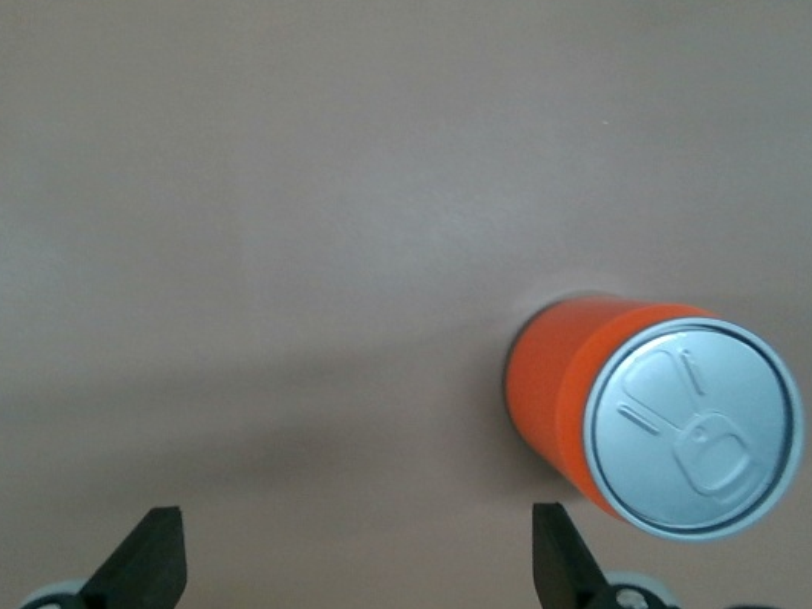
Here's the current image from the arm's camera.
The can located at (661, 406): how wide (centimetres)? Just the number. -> 16.4
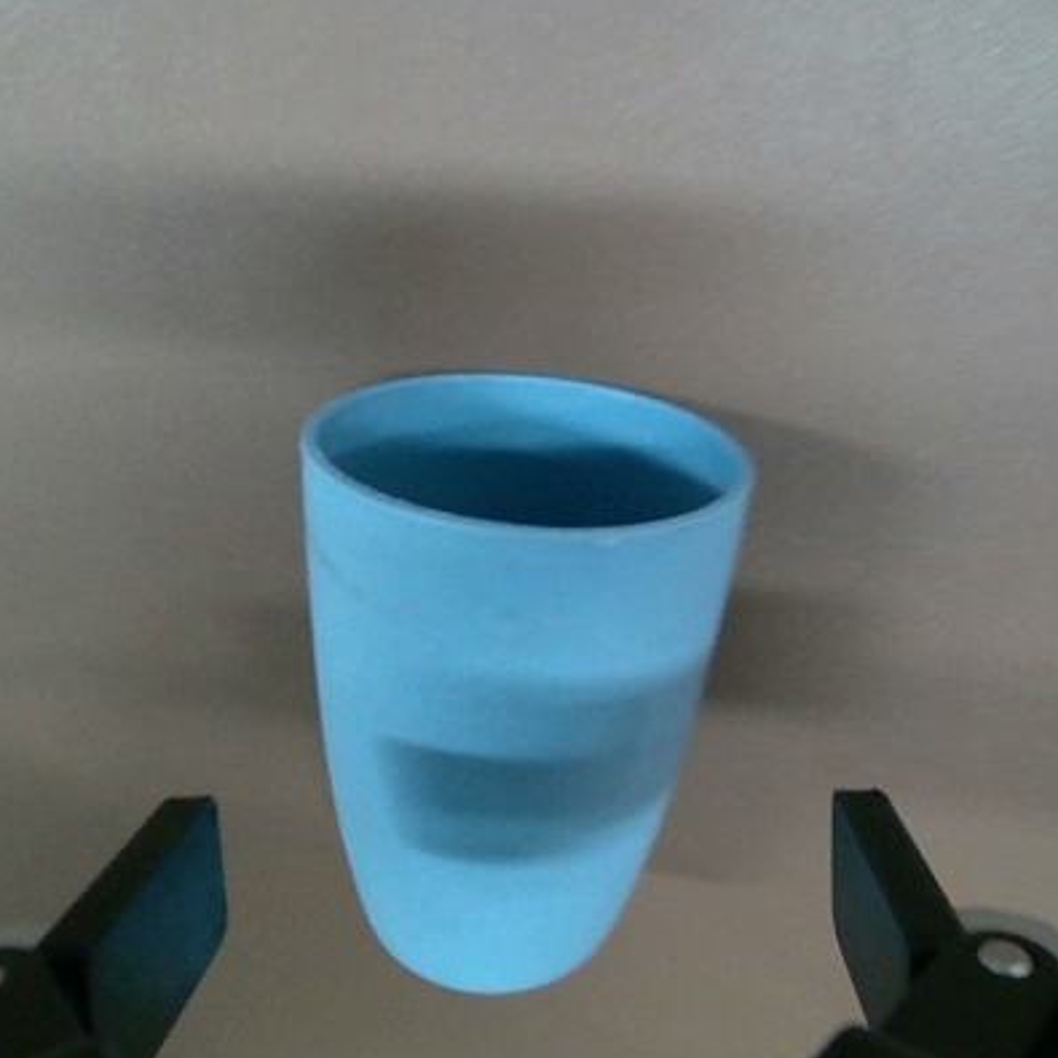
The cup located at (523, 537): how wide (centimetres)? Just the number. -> 7.0
